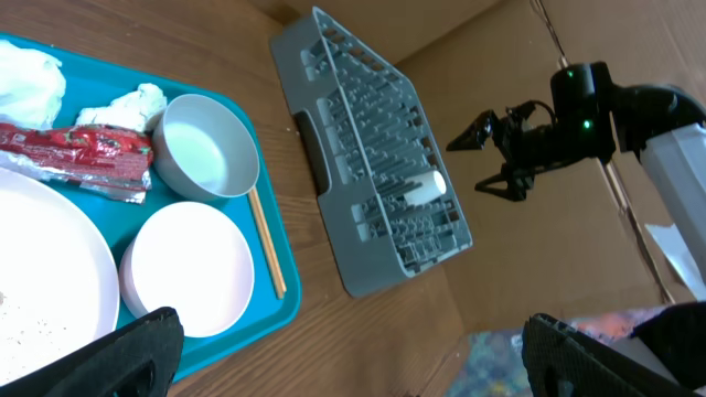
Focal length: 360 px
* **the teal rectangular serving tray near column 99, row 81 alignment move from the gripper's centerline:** left 24.8cm, then up 2.4cm
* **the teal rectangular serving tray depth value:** 34.6cm
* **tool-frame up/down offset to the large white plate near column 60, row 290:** down 10.1cm
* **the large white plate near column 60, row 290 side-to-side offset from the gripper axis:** left 21.4cm
